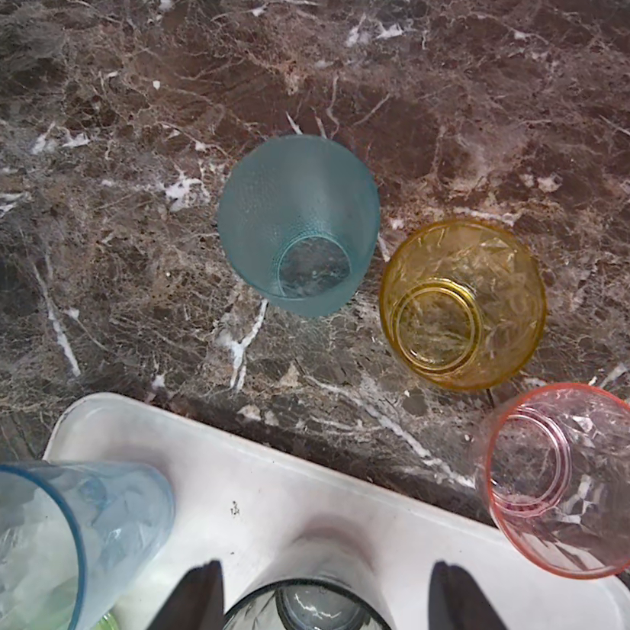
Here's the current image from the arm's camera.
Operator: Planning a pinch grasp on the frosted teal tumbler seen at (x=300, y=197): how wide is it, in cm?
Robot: 8.0 centimetres
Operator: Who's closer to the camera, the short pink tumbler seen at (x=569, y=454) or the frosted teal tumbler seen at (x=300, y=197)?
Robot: the frosted teal tumbler
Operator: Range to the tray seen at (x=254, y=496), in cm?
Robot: 33.4 centimetres
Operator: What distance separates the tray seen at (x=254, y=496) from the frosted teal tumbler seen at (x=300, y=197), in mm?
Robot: 188 millimetres
